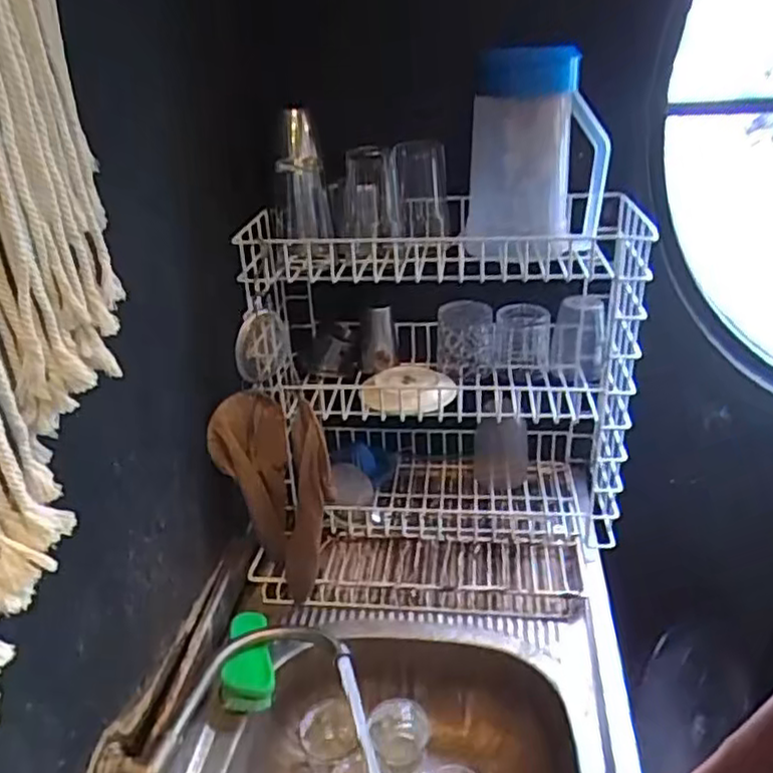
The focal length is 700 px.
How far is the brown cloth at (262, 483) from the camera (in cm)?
91.9
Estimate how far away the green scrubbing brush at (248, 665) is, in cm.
83.1
